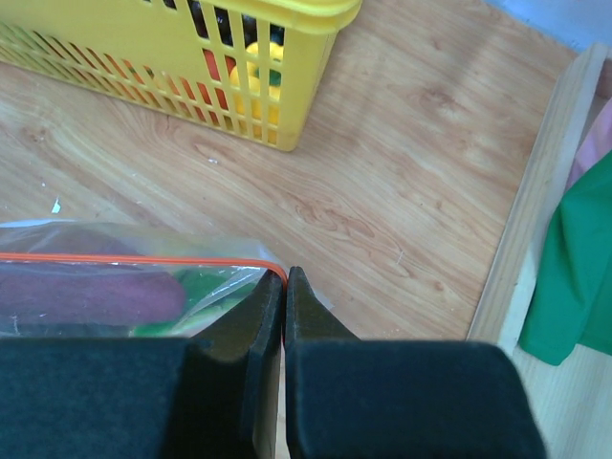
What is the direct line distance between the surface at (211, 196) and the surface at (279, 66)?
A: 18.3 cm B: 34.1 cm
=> A
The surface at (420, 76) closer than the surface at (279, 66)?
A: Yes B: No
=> B
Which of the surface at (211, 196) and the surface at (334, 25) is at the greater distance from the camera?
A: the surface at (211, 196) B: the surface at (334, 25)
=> A
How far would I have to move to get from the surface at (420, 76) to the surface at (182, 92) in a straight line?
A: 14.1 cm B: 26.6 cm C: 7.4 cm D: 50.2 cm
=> B
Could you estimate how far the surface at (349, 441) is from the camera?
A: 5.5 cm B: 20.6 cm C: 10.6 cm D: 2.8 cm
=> D
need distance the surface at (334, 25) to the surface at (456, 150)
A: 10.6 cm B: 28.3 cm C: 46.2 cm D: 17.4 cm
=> B
